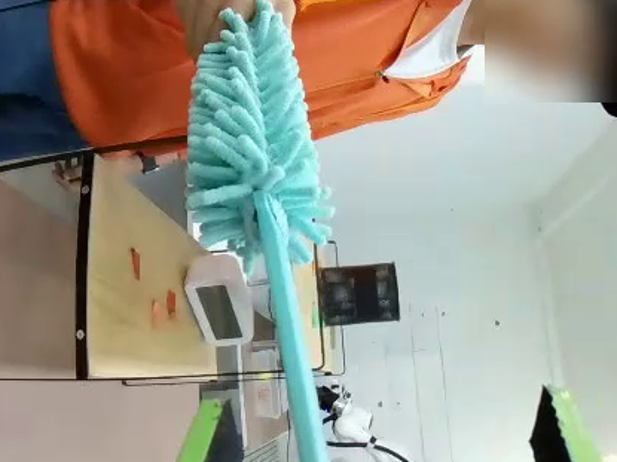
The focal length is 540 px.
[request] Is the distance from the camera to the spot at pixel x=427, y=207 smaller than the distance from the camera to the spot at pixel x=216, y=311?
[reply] no
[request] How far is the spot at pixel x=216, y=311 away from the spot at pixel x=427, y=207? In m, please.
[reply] approx. 3.24 m
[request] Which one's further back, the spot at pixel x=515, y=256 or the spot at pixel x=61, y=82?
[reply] the spot at pixel x=515, y=256
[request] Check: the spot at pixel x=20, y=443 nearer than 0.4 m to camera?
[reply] no
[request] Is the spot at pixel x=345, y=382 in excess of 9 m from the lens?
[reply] no
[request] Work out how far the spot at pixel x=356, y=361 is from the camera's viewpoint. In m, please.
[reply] approx. 3.76 m
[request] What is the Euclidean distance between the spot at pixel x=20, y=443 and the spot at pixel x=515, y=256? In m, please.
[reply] approx. 3.74 m
